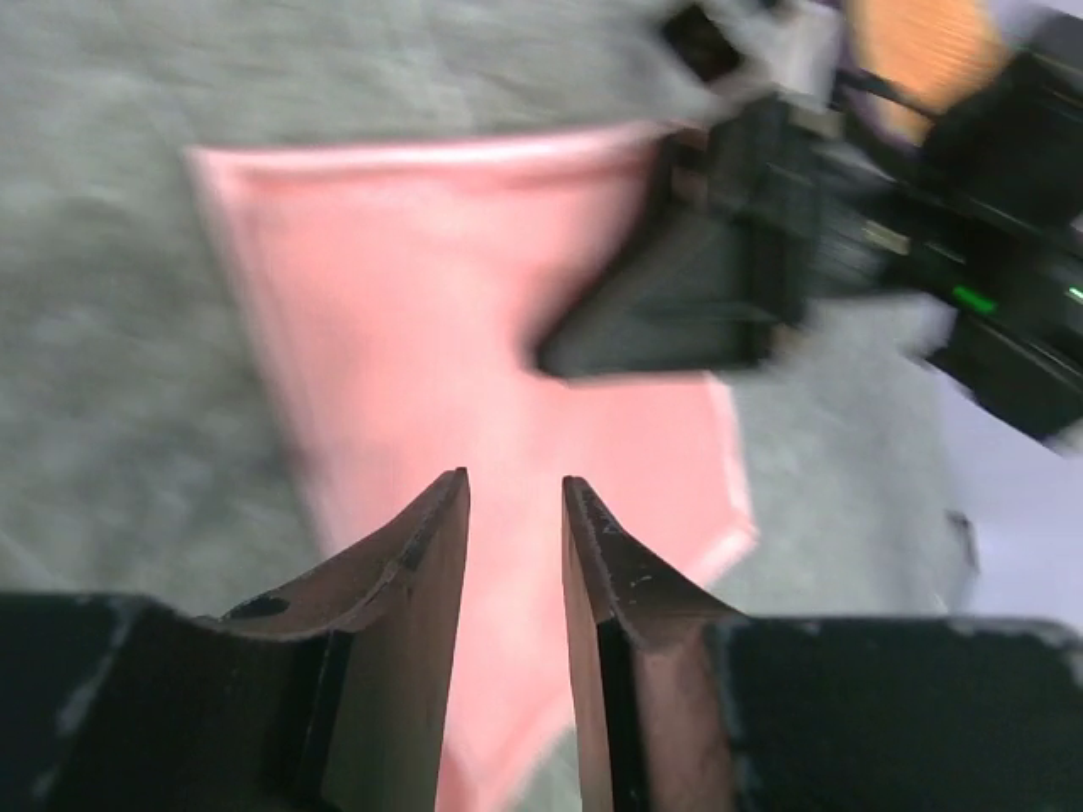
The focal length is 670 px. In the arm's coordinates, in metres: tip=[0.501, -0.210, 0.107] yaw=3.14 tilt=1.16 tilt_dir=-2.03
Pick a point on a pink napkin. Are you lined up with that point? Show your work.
Pink napkin: pixel (400, 271)
Spot straight below the gripper: (318, 480)
Error right in the picture ~ 0.027 m
Error up in the picture ~ 0.075 m
Picture right, in the arm's axes = (cos(yaw), sin(yaw)) = (cos(3.14), sin(3.14)) = (-1.000, 0.002)
Picture up, in the arm's axes = (-sin(yaw), cos(yaw)) = (-0.002, -1.000)
Move = error right * picture right + error up * picture up = 0.027 * (-1.000, 0.002) + 0.075 * (-0.002, -1.000) = (-0.027, -0.075) m
Goal = tip + move = (0.501, -0.210) + (-0.027, -0.075) = (0.474, -0.285) m
Length of the move = sqrt((-0.027)**2 + (-0.075)**2) = 0.080 m
Lined up (within 0.02 m)? 0.080 >= 0.02, so no
